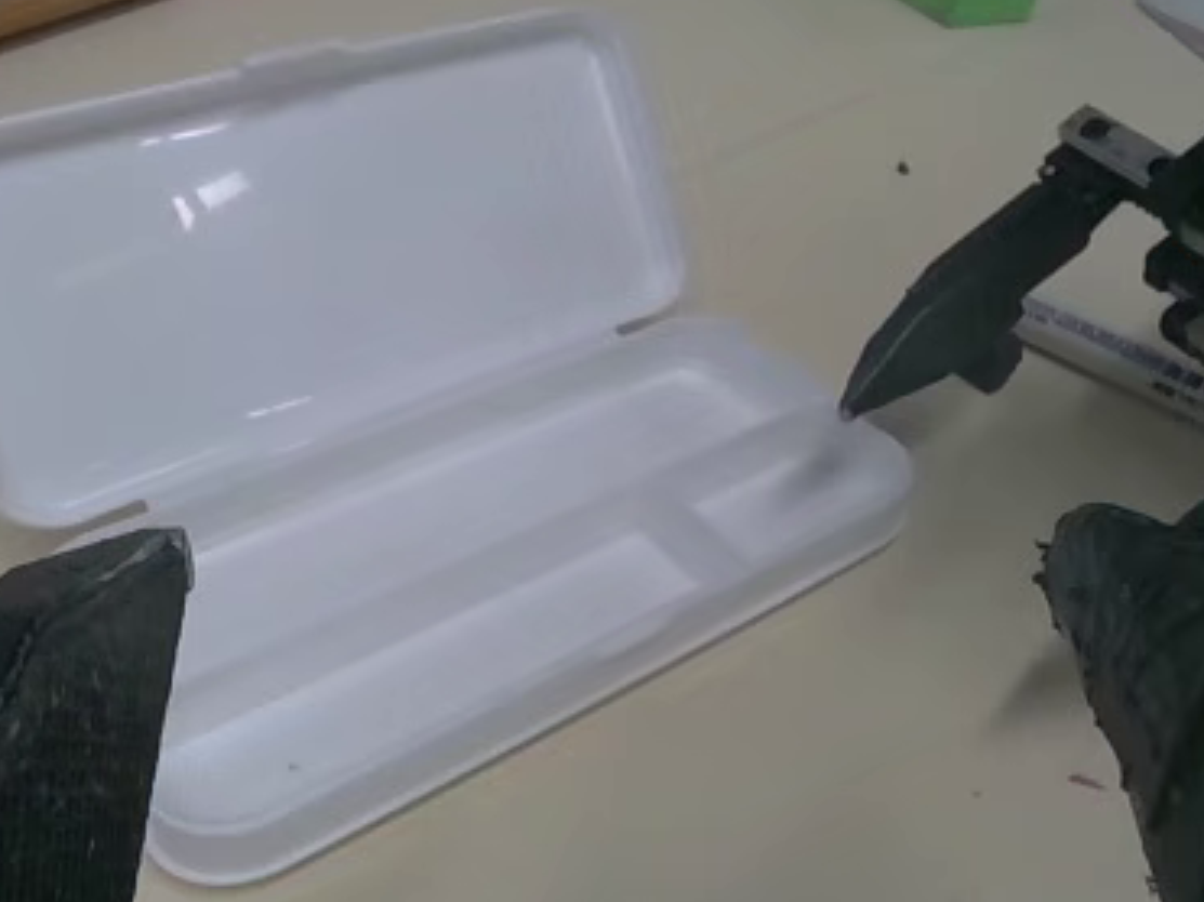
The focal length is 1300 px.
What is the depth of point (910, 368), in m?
0.315
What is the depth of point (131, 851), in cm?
8.5
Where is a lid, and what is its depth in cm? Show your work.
Position in the image: (180, 287)
Endpoints: (239, 73), (326, 446)
Size in the image = sqrt((326 - 239)**2 + (446 - 73)**2) = 383 px
Actual size ~ 9.4 cm
Distance = focal length * actual size / size in the image = 1300 * 9.4 / 383 = 31.9 cm
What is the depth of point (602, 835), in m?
0.244
